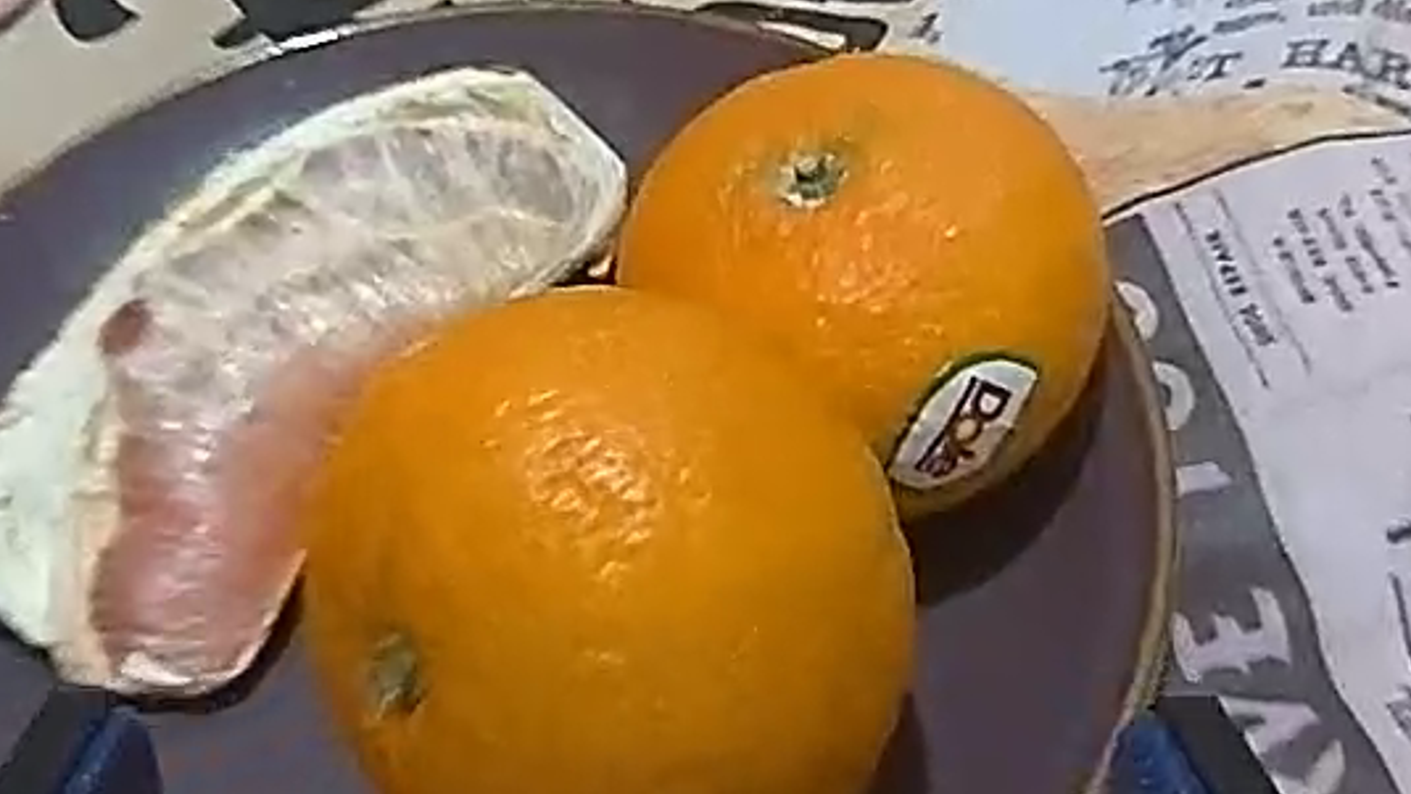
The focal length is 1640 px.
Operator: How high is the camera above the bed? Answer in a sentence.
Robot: The camera is at 17.2 centimeters.
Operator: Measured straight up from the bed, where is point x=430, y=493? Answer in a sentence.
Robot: Its height is 5.2 centimeters.
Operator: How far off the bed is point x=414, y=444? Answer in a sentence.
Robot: Its height is 5.2 centimeters.
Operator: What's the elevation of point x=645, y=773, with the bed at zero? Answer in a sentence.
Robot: It's 4.2 centimeters up.
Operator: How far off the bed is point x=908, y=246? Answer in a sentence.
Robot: Its height is 4.4 centimeters.
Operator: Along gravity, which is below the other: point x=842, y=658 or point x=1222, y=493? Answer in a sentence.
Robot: Point x=1222, y=493 is lower.
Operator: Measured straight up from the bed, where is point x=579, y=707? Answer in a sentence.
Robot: Its height is 4.6 centimeters.
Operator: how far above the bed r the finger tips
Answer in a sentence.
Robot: I'd estimate 5.5 centimeters.
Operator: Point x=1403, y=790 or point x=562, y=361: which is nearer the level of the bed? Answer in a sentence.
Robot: It's point x=1403, y=790.
